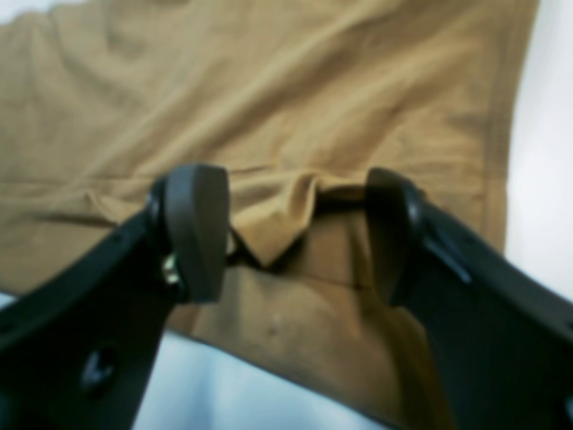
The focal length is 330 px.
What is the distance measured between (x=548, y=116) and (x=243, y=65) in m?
0.160

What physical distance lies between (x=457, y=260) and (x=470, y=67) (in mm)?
132

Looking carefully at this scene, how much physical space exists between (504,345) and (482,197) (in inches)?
3.84

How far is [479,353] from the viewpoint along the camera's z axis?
66mm

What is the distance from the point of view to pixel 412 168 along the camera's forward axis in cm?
14.9

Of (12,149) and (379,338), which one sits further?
(12,149)

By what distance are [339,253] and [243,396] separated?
9.5 cm

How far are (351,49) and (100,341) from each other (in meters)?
0.163

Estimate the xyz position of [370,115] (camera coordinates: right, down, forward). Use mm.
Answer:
(39, -46, 151)

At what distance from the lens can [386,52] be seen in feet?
0.536

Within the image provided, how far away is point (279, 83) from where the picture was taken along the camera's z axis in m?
0.174

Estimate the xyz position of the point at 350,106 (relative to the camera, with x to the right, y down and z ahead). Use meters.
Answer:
(0.031, -0.052, 0.157)

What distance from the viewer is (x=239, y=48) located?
199mm

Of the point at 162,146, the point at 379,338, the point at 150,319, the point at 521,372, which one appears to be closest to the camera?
the point at 521,372

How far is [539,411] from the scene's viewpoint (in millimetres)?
53

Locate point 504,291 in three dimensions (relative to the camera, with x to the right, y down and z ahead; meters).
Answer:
(0.040, 0.014, 0.059)

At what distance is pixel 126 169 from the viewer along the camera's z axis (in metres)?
0.210

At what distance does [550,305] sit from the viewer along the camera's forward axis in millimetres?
55

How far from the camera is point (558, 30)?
0.154m

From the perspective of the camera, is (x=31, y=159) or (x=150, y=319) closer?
(x=150, y=319)

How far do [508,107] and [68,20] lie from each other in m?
0.358

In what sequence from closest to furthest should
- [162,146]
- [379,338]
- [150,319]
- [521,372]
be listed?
[521,372]
[150,319]
[379,338]
[162,146]
